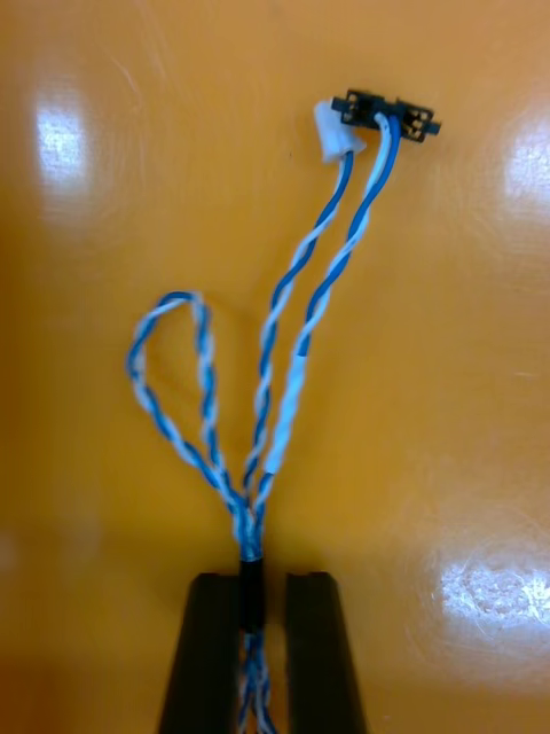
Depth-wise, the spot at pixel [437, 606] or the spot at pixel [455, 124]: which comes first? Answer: The spot at pixel [455, 124].
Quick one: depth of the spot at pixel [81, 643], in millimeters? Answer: 103mm.
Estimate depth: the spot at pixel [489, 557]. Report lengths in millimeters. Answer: 96mm.
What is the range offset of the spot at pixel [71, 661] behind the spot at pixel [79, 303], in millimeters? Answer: 22mm.
